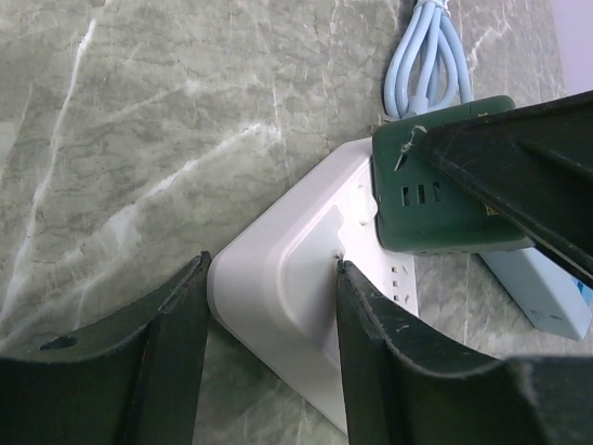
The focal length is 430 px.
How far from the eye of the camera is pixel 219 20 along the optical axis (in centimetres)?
18.7

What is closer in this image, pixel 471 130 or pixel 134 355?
pixel 134 355

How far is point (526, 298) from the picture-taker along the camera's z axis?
0.359 meters

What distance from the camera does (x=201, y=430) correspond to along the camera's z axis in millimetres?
154

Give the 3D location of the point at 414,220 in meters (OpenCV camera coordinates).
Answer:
(0.048, -0.001, 0.171)

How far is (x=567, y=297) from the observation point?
0.345 metres

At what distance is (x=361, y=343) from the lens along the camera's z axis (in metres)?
0.090

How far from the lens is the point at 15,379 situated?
4.4 centimetres

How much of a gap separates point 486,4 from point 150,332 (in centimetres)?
50.5

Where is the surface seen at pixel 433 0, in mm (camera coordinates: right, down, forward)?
(94, -152, 286)

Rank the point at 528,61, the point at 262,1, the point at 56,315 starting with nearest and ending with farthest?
the point at 56,315, the point at 262,1, the point at 528,61

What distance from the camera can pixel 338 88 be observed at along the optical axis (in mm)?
242

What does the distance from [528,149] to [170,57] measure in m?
0.137

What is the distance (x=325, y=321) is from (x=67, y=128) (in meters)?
0.106

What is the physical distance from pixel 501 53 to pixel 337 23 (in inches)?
11.74

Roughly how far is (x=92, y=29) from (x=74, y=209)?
0.213ft

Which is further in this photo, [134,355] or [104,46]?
[104,46]

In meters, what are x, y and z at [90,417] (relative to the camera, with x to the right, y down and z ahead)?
(-0.029, 0.027, 0.059)

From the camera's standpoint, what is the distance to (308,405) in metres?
0.192

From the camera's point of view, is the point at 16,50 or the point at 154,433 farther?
the point at 16,50

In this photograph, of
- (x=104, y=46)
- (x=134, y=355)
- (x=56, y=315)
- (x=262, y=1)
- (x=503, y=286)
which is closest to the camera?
(x=134, y=355)

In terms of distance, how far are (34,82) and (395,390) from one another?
13.8 centimetres

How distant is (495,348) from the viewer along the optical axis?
1.108ft
